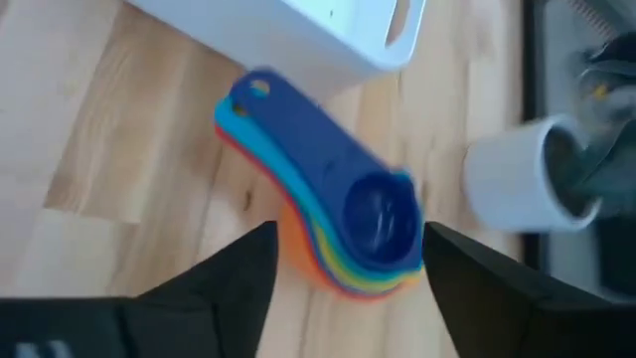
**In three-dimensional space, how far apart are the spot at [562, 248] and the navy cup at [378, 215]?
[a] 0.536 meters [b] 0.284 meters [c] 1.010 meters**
[b] 0.284 meters

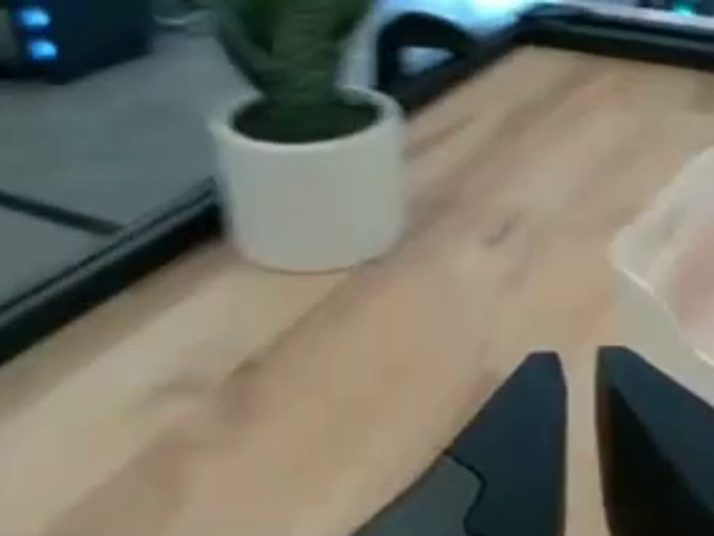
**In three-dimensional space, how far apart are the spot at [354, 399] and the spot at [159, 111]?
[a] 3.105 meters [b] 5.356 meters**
[a] 3.105 meters

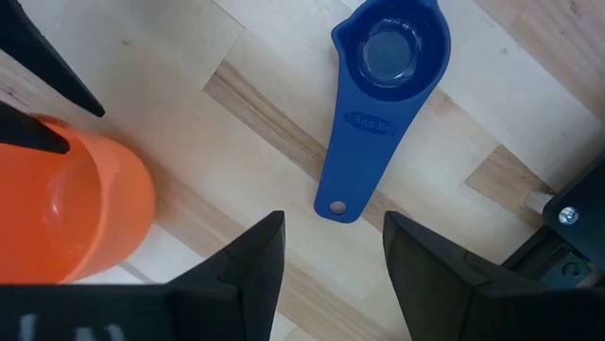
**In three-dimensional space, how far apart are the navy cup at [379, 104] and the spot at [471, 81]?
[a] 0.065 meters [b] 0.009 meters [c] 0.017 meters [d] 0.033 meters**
[a] 0.065 meters

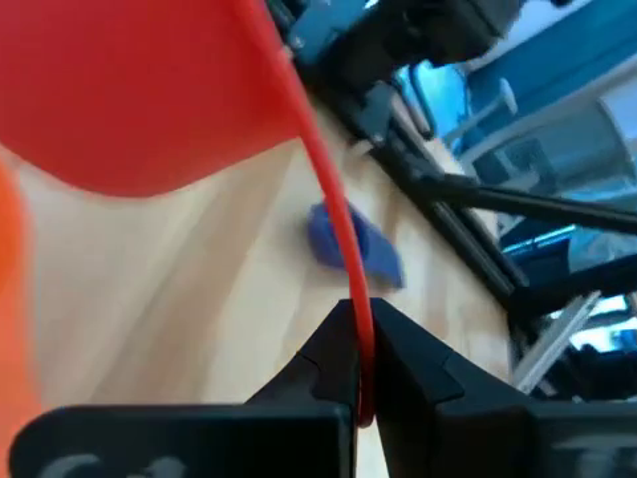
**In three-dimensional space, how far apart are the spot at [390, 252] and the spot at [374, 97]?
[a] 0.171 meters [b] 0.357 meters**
[a] 0.171 meters

